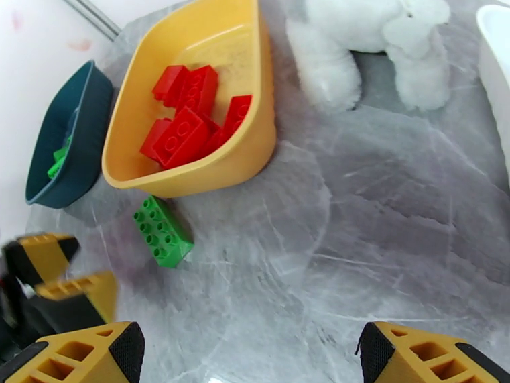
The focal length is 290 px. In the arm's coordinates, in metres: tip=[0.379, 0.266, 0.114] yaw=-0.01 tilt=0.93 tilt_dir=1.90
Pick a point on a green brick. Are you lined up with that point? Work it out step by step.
Green brick: pixel (170, 243)
Spot straight below the gripper: (316, 322)
Error right in the picture ≈ -0.111 m
Error up in the picture ≈ 0.064 m
Picture right, in the arm's axes = (cos(yaw), sin(yaw)) = (cos(-0.01), sin(-0.01)) = (1.000, -0.010)
Picture up, in the arm's axes = (-sin(yaw), cos(yaw)) = (0.010, 1.000)
Move = error right × picture right + error up × picture up = -0.111 × (1.000, -0.010) + 0.064 × (0.010, 1.000) = (-0.110, 0.065) m
Goal = tip + move = (0.379, 0.266) + (-0.110, 0.065) = (0.269, 0.331) m
Length of the move = √((-0.110)² + 0.065²) = 0.128 m
Lined up (within 0.02 m)? 0.128 ≥ 0.02, so no
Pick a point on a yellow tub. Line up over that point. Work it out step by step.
Yellow tub: pixel (220, 30)
Spot straight below the gripper: (316, 322)
Error right in the picture ≈ -0.077 m
Error up in the picture ≈ 0.329 m
Picture right, in the arm's axes = (cos(yaw), sin(yaw)) = (cos(-0.01), sin(-0.01)) = (1.000, -0.010)
Picture up, in the arm's axes = (-sin(yaw), cos(yaw)) = (0.010, 1.000)
Move = error right × picture right + error up × picture up = -0.077 × (1.000, -0.010) + 0.329 × (0.010, 1.000) = (-0.074, 0.330) m
Goal = tip + move = (0.379, 0.266) + (-0.074, 0.330) = (0.305, 0.596) m
Length of the move = √((-0.074)² + 0.330²) = 0.338 m
Lined up already (within 0.02 m)? 0.338 ≥ 0.02, so no
